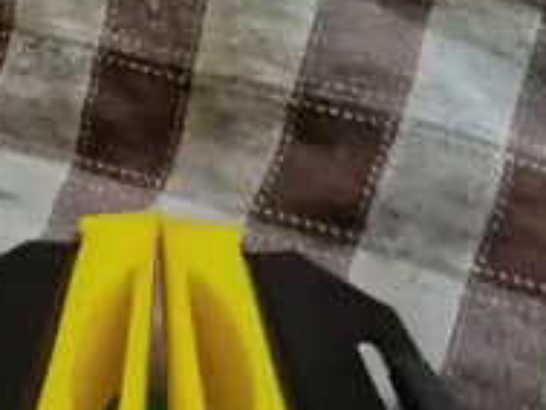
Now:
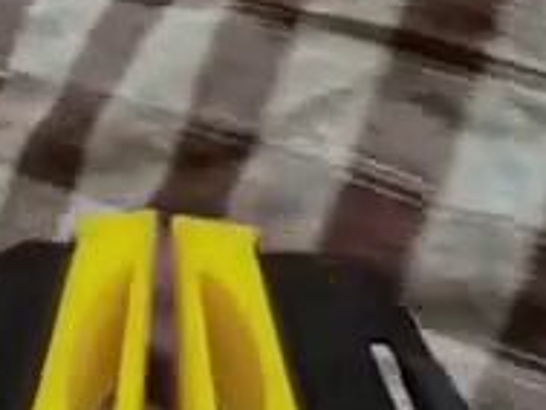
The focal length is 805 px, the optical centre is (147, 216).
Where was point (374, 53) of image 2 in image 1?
out of view
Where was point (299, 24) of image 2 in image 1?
out of view
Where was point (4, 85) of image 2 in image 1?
out of view
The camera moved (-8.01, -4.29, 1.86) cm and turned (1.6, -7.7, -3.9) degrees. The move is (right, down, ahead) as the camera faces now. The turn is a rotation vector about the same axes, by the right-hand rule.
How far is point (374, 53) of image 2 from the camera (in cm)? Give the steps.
Match in image 1: out of view, so can't triangulate
Estimated depth ≈ 21.6 cm
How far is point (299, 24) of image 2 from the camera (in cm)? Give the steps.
Match in image 1: out of view, so can't triangulate
Estimated depth ≈ 23.4 cm
